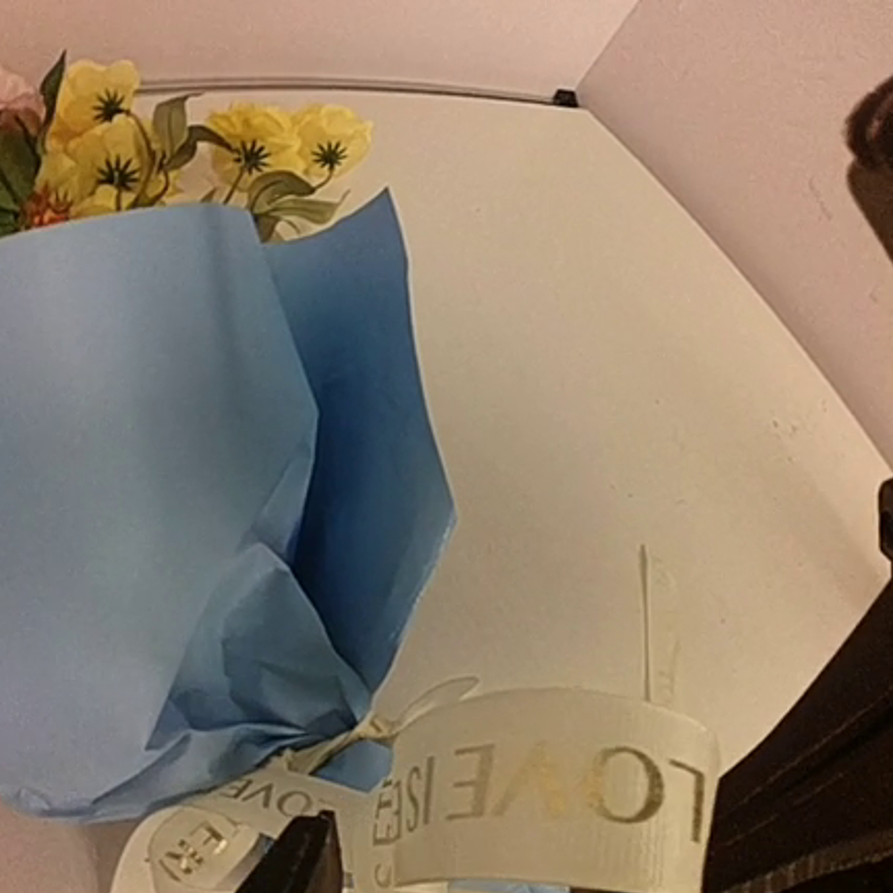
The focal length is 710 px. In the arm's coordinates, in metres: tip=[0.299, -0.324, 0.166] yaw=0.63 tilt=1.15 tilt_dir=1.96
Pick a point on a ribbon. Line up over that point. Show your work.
Ribbon: pixel (548, 798)
Where the gripper would land: (467, 841)
Offset right in the image ≈ -0.002 m
Offset up in the image ≈ 0.002 m
Image right, in the arm's axes = (cos(yaw), sin(yaw)) = (cos(0.63), sin(0.63)) = (0.808, 0.589)
Image up, in the arm's axes = (-sin(yaw), cos(yaw)) = (-0.589, 0.808)
Move = offset right × image right + offset up × image up = -0.002 × (0.808, 0.589) + 0.002 × (-0.589, 0.808) = (-0.003, 0.000) m
New position = tip + move = (0.299, -0.324) + (-0.003, 0.000) = (0.296, -0.324) m
Distance to move = √((-0.003)² + 0.000²) = 0.003 m
Lined up already (within 0.02 m)? 0.003 < 0.02, so yes
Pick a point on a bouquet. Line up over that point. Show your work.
Bouquet: pixel (90, 479)
Where the gripper would land: (467, 841)
Offset right in the image ≈ -0.070 m
Offset up in the image ≈ 0.070 m
Image right, in the arm's axes = (cos(yaw), sin(yaw)) = (cos(0.63), sin(0.63)) = (0.808, 0.589)
Image up, in the arm's axes = (-sin(yaw), cos(yaw)) = (-0.589, 0.808)
Move = offset right × image right + offset up × image up = -0.070 × (0.808, 0.589) + 0.070 × (-0.589, 0.808) = (-0.098, 0.015) m
New position = tip + move = (0.299, -0.324) + (-0.098, 0.015) = (0.201, -0.309) m
Distance to move = √((-0.098)² + 0.015²) = 0.099 m
Lined up already (within 0.02 m)? 0.099 ≥ 0.02, so no
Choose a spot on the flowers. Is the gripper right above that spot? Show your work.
Flowers: pixel (131, 156)
Where the gripper would land: (467, 841)
Offset right in the image ≈ -0.134 m
Offset up in the image ≈ 0.300 m
Image right, in the arm's axes = (cos(yaw), sin(yaw)) = (cos(0.63), sin(0.63)) = (0.808, 0.589)
Image up, in the arm's axes = (-sin(yaw), cos(yaw)) = (-0.589, 0.808)
Move = offset right × image right + offset up × image up = -0.134 × (0.808, 0.589) + 0.300 × (-0.589, 0.808) = (-0.285, 0.163) m
New position = tip + move = (0.299, -0.324) + (-0.285, 0.163) = (0.014, -0.161) m
Distance to move = √((-0.285)² + 0.163²) = 0.328 m
Lined up (within 0.02 m)? 0.328 ≥ 0.02, so no
